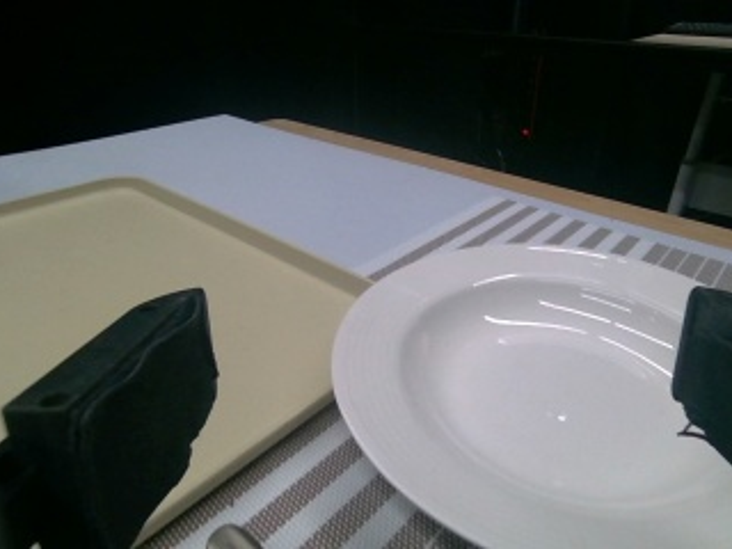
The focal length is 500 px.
lens-to-pixel (x=442, y=362) distance: 24.8 cm
shallower of pixel (x=611, y=502) and the white plate located at (x=552, y=387): pixel (x=611, y=502)
which nearer pixel (x=236, y=417) vs pixel (x=454, y=218): pixel (x=236, y=417)
pixel (x=513, y=179) distance from viewpoint: 53.8 cm
est. distance pixel (x=442, y=362) to the white plate located at (x=552, y=387): 5.4 cm
deeper of pixel (x=284, y=213) and pixel (x=202, y=511): pixel (x=284, y=213)
distance pixel (x=202, y=511) to pixel (x=454, y=218): 30.5 cm
distance pixel (x=611, y=502) to pixel (x=236, y=417): 16.1 cm
